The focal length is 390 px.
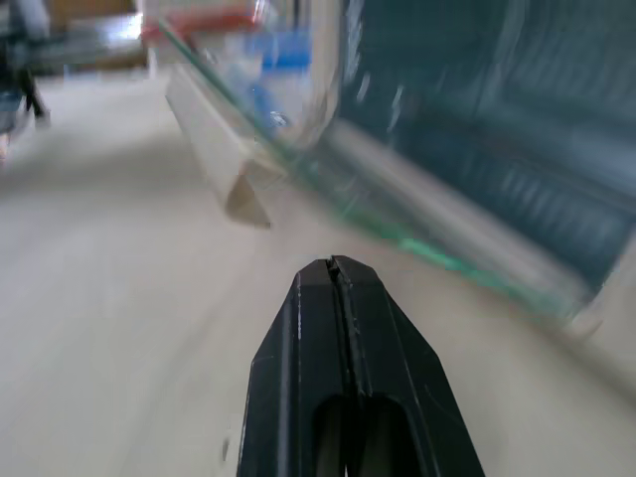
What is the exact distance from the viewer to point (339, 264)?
0.088 metres

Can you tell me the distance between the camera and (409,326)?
2.66 inches

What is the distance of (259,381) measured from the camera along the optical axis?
61 mm

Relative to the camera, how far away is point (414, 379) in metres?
0.059

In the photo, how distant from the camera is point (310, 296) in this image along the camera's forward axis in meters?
0.073

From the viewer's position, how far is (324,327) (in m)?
0.065

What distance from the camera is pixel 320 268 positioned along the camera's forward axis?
86 mm

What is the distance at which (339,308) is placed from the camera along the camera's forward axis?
0.071 meters

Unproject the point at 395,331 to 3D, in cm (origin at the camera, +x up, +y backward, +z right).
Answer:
(-1.6, -6.6, 1.4)

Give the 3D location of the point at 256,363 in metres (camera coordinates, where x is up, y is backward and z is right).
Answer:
(-0.021, -0.065, -0.009)

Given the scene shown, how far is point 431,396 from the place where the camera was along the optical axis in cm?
5.8

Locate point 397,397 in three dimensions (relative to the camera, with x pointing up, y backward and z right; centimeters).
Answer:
(-2.3, -5.7, 1.2)
